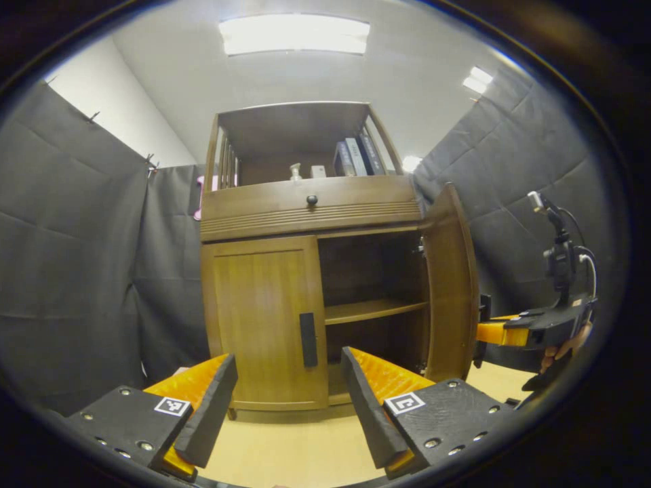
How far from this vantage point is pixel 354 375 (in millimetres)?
111

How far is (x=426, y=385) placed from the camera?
0.09 meters

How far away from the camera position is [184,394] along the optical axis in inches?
2.76

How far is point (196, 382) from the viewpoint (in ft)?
0.28

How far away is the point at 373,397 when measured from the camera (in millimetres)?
84

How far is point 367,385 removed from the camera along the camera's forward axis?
97 millimetres

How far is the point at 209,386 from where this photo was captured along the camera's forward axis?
85mm
